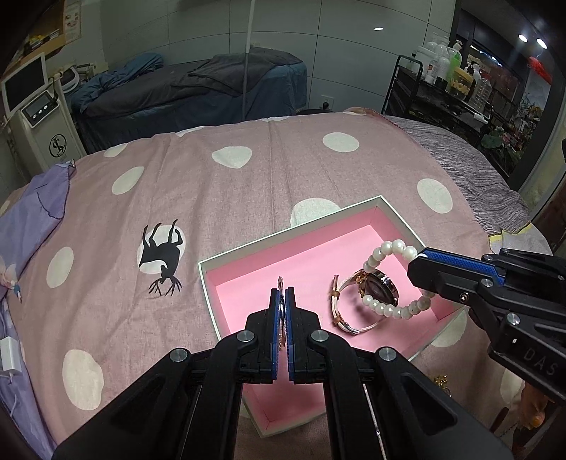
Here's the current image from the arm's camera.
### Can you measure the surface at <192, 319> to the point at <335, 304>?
13.5 centimeters

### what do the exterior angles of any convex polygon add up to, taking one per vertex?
They always add up to 360 degrees.

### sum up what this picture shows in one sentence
Black gripper parts reach over a pink box holding a watch, with a white bead bracelet by the right-hand part, on a spotted tablecloth in a room with a bed and a cluttered shelf behind.

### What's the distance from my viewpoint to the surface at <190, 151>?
34.5 centimeters

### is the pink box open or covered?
open, no lid on it

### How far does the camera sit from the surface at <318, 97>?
116.5 centimeters

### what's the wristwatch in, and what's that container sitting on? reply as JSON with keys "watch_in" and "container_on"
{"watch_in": "pink box with a pale rim", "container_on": "table with a polka-dot cloth"}

